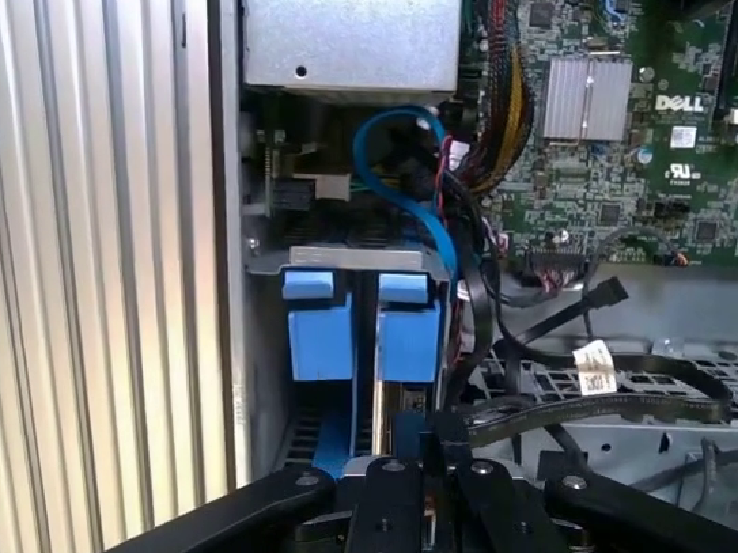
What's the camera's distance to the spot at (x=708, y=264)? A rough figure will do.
The depth is 31 centimeters.
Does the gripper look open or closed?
It looks closed or nearly closed.
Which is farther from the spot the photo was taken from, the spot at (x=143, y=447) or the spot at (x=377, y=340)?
The spot at (x=143, y=447), I'd say.
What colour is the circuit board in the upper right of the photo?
The circuit board is green.
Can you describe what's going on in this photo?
A gripper is reaching in from the bottom of the view over the inside of an opened computer. A metal box, bundles of cables, a circuit board and a pair of plastic holders can be seen in the case. A ridged metallic surface runs down the left side.
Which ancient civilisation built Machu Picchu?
The Inca.
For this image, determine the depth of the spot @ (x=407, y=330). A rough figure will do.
19 centimeters from the camera.
